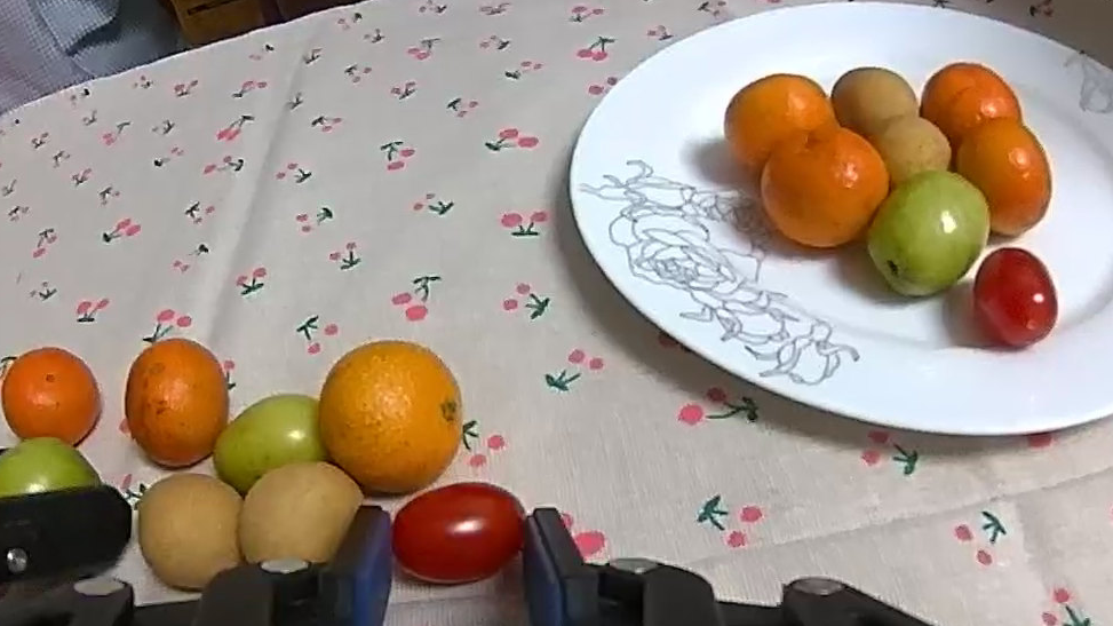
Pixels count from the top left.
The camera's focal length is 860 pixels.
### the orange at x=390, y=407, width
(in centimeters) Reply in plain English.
The span of the orange at x=390, y=407 from edge to edge is 3.1 centimeters.

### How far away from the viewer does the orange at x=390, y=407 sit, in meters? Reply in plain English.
The orange at x=390, y=407 is at a depth of 0.178 meters.

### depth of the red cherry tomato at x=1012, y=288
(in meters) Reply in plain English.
The red cherry tomato at x=1012, y=288 sits 0.163 meters from the camera.

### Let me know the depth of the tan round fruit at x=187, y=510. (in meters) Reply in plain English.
The camera sees the tan round fruit at x=187, y=510 at a depth of 0.179 meters.

